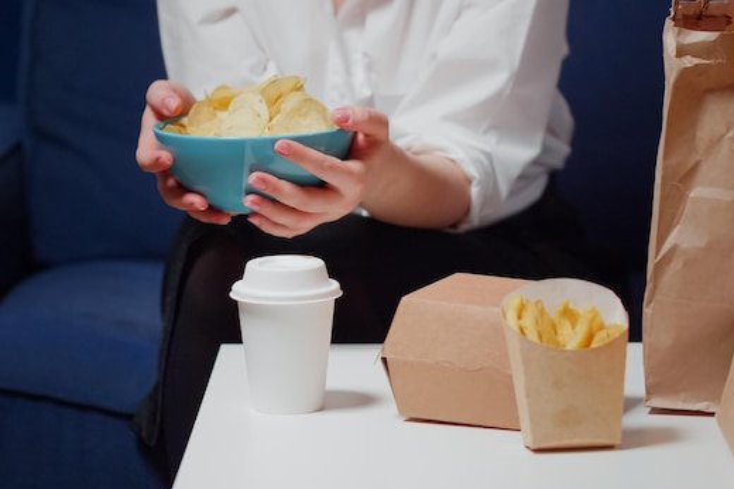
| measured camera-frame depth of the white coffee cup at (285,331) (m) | 1.46 |
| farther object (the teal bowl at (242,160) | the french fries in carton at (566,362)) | teal bowl |
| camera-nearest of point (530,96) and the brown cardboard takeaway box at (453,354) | brown cardboard takeaway box at (453,354) |
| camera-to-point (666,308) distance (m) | 1.44 |
